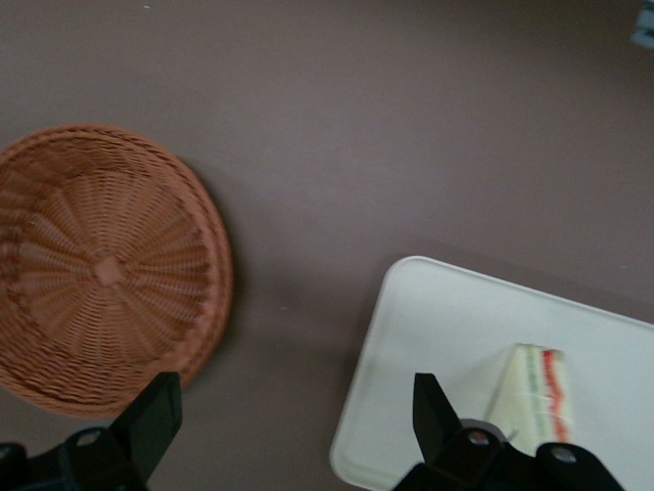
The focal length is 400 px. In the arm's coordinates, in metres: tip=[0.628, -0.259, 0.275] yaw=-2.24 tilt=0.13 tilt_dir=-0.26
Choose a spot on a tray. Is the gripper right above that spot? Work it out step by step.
Tray: pixel (429, 337)
Where the gripper would land: (330, 287)
Error right in the picture ~ 0.107 m
Error up in the picture ~ -0.055 m
Picture right, in the arm's axes = (cos(yaw), sin(yaw)) = (cos(-2.24), sin(-2.24)) = (-0.620, -0.784)
Picture up, in the arm's axes = (-sin(yaw), cos(yaw)) = (0.784, -0.620)
Move = error right * picture right + error up * picture up = 0.107 * (-0.620, -0.784) + (-0.055) * (0.784, -0.620) = (-0.109, -0.050) m
New position = tip + move = (0.628, -0.259) + (-0.109, -0.050) = (0.519, -0.309) m
Distance to move = sqrt((-0.109)**2 + (-0.050)**2) = 0.120 m
Lined up (within 0.02 m)? 0.120 >= 0.02, so no
